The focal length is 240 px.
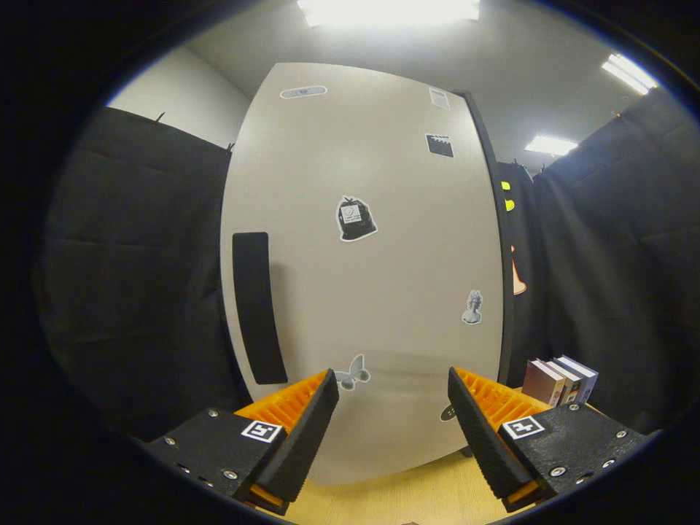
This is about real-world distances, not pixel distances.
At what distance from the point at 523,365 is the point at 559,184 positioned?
1193 millimetres

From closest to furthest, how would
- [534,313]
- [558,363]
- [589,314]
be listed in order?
[558,363] → [589,314] → [534,313]

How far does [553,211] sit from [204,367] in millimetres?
1942

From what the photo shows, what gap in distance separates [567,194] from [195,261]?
183.9 cm

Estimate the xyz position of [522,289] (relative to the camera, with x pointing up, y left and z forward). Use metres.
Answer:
(-0.157, -0.903, 1.020)

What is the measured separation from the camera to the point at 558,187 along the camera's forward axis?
0.893 meters

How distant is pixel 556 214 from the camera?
36.61 inches

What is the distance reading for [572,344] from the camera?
0.679 m

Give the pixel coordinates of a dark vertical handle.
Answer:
(258, 307)

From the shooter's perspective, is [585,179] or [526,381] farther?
[585,179]

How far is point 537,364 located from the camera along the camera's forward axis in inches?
16.72

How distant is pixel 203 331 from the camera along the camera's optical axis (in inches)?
32.16

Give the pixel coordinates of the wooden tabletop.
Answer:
[403, 496]

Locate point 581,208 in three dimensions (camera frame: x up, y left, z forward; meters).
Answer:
(0.327, -1.086, 0.714)

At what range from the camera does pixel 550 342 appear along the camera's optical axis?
2.780 ft

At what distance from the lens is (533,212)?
1.137 meters

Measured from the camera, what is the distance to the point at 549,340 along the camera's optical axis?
854 mm

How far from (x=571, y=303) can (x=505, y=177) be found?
1026 mm
